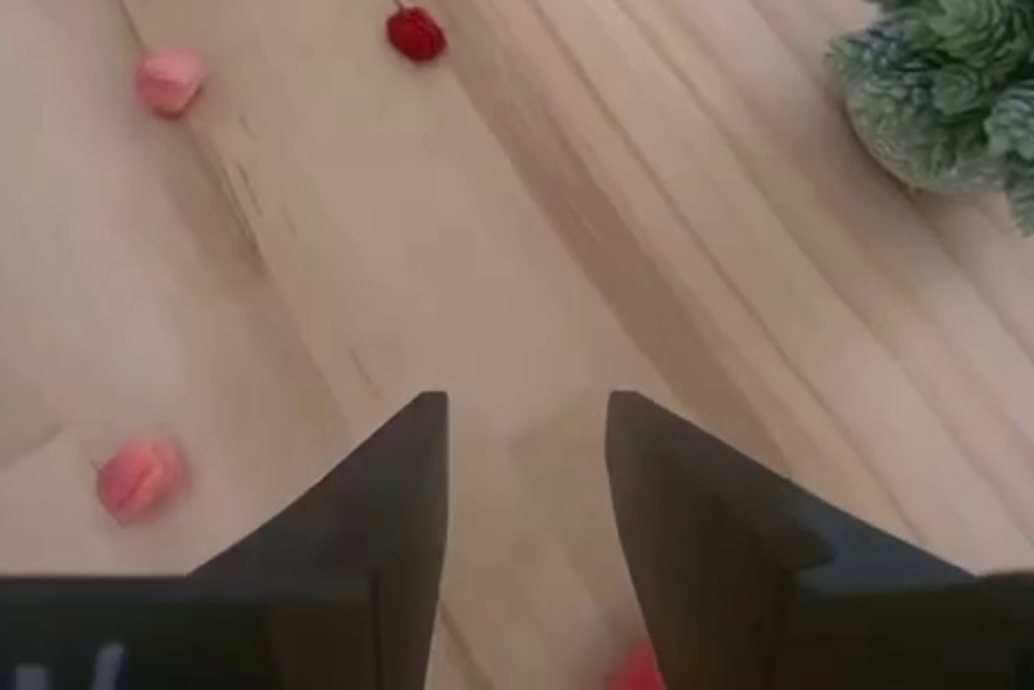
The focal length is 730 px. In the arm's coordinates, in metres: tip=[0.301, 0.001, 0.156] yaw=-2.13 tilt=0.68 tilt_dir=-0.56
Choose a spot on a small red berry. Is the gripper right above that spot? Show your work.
Small red berry: at (412, 28)
Going straight down, the gripper lands at: (496, 484)
Gap right in the image ≈ -0.037 m
Gap up in the image ≈ 0.191 m
Image right, in the arm's axes = (cos(yaw), sin(yaw)) = (cos(-2.13), sin(-2.13)) = (-0.531, -0.848)
Image up, in the arm's axes = (-sin(yaw), cos(yaw)) = (0.848, -0.531)
Move = gap right × image right + gap up × image up = -0.037 × (-0.531, -0.848) + 0.191 × (0.848, -0.531) = (0.182, -0.070) m
Target = tip + move = (0.301, 0.001) + (0.182, -0.070) = (0.483, -0.069) m
Distance to move = √(0.182² + (-0.070)²) = 0.195 m
Lined up (within 0.02 m)? 0.195 ≥ 0.02, so no
